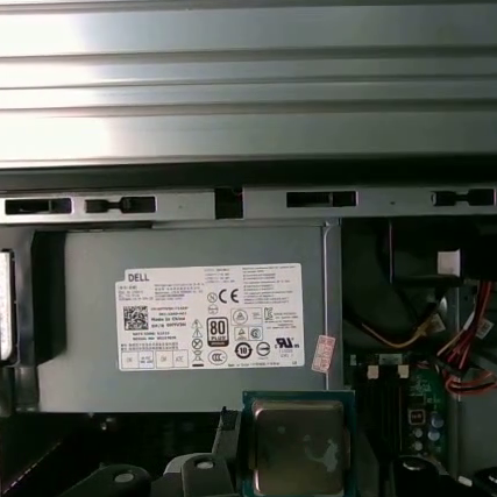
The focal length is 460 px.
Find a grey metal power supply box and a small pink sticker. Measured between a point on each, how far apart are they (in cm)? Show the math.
Grey metal power supply box: pixel (183, 314), depth ~ 19.1 cm
Small pink sticker: pixel (326, 343), depth ~ 19.0 cm
Offset across the image ~ 6.0 cm
Depth offset = 19.1 - 19.0 = 0.1 cm
Total distance = sqrt(offset across the image**2 + depth offset**2) = sqrt(6.0**2 + 0.1**2) = 6.0 cm
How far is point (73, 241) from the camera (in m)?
0.191
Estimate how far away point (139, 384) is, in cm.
19.2
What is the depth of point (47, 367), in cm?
19.3
